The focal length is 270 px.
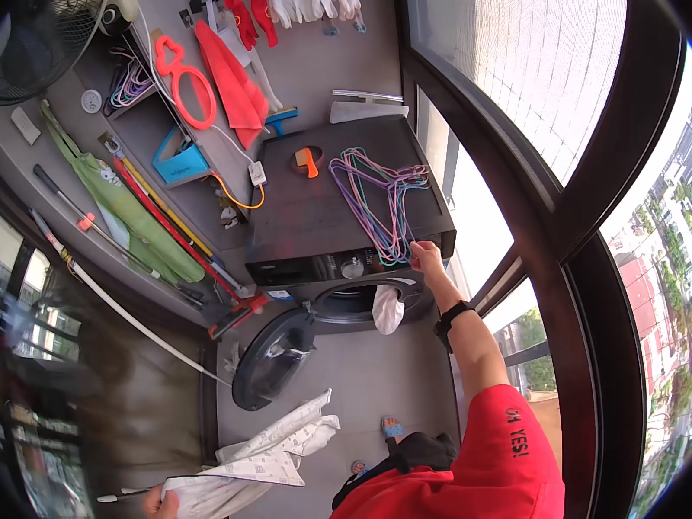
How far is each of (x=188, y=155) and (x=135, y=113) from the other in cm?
22.6

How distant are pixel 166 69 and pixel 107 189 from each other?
1.378 feet

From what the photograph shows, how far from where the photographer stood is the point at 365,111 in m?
0.940

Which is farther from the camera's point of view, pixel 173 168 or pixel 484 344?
pixel 173 168

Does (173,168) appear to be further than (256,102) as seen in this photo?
No

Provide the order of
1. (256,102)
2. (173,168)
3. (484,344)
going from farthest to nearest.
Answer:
(256,102) > (173,168) > (484,344)

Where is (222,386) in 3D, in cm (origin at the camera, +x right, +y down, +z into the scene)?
(-74.9, 79.1, 137.8)

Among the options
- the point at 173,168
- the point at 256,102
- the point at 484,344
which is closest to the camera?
the point at 484,344

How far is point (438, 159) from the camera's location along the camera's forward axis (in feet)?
3.829

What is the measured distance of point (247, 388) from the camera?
0.784m

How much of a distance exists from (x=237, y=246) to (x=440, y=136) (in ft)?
3.476

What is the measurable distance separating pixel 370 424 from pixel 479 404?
3.853ft

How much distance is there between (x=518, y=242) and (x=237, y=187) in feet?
2.647

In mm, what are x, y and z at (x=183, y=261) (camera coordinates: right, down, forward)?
(-615, 12, 877)

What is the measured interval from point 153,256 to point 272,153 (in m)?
0.625

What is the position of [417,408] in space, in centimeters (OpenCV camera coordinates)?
(40.9, 84.2, 129.8)

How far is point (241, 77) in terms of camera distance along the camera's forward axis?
0.640m

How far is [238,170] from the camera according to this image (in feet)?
2.700

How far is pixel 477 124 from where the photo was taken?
46.5cm

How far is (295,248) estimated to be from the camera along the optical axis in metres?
0.711

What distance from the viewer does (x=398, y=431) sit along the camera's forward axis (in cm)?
112.2

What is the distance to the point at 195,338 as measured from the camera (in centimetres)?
135.6
